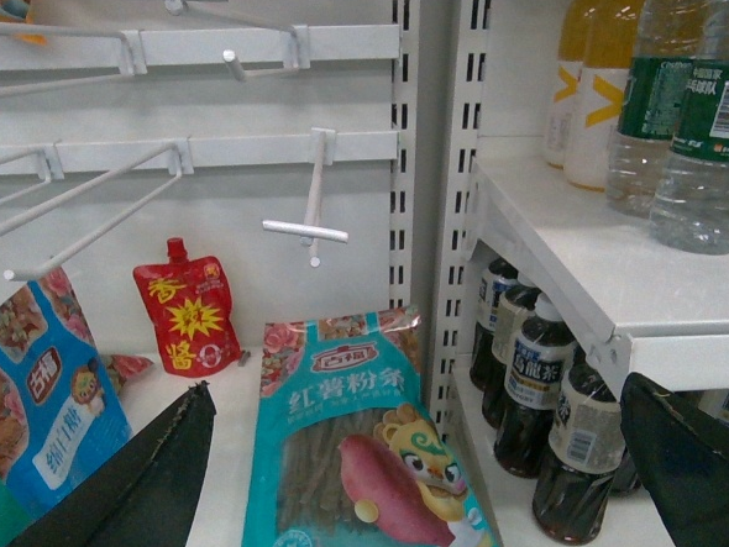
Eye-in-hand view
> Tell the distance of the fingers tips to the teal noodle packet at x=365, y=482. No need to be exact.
About 33 centimeters.
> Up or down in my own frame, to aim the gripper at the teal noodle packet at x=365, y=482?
Shift down.
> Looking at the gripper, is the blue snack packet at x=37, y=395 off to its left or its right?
Easy: left.
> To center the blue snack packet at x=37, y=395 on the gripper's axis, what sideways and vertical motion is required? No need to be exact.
You'd move 23 centimeters to the left and 16 centimeters down.
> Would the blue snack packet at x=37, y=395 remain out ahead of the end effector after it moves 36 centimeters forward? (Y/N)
N
